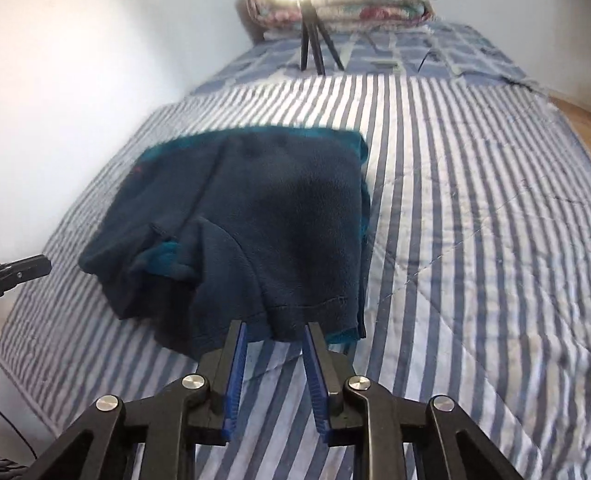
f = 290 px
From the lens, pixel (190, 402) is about 0.065 m away.
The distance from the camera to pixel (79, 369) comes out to 0.235 m.
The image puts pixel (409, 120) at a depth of 0.381 m.
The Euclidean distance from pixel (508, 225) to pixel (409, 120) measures 0.225 m.
